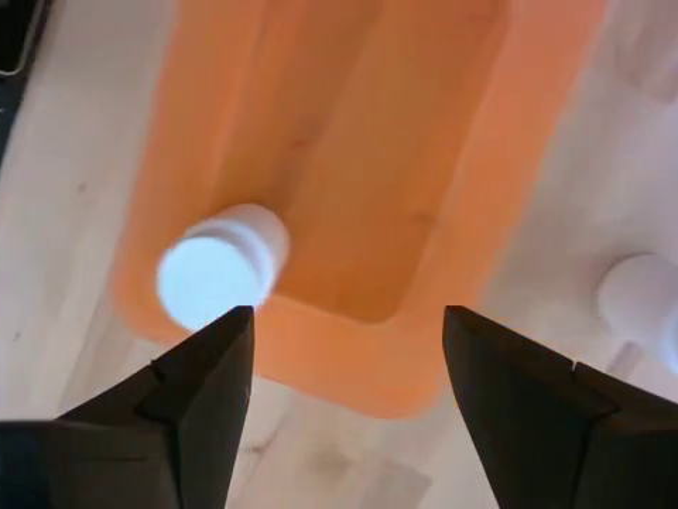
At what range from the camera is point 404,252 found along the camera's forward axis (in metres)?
0.236

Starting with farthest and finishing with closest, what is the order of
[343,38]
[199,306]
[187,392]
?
[343,38]
[199,306]
[187,392]

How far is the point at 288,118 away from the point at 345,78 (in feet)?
0.107

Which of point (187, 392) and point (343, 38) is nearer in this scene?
point (187, 392)

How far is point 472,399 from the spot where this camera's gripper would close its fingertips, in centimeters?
3.0

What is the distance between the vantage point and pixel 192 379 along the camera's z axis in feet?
0.231

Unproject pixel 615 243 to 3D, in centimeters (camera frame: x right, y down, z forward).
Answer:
(13.5, -0.5, 23.1)

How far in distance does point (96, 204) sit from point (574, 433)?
24.0cm

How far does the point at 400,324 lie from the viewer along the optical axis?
0.801 ft

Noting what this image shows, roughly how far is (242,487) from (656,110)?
0.963ft

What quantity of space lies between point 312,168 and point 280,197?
0.071 ft

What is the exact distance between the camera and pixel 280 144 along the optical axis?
0.743 feet

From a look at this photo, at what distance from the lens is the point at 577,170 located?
0.225 meters

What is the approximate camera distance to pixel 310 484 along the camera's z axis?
0.878 ft

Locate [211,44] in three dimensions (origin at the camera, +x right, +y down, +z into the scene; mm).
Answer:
(-61, -100, 215)

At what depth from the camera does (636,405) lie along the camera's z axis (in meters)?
0.063

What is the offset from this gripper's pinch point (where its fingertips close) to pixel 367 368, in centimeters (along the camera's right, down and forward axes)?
(1.1, 4.3, 14.1)

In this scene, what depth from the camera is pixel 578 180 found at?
0.226m

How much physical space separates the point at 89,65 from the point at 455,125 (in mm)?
181

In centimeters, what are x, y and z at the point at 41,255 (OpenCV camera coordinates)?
(-16.4, 0.0, 24.3)

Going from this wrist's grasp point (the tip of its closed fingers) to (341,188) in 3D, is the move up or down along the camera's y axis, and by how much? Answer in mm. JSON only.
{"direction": "up", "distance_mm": 51}

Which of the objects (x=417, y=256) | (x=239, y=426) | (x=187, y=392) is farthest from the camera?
(x=417, y=256)

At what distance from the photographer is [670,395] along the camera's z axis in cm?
24.6

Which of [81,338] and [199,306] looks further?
[81,338]

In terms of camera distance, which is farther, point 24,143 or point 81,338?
point 81,338

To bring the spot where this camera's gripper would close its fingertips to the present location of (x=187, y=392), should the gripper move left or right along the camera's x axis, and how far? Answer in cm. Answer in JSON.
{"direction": "left", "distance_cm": 2.7}
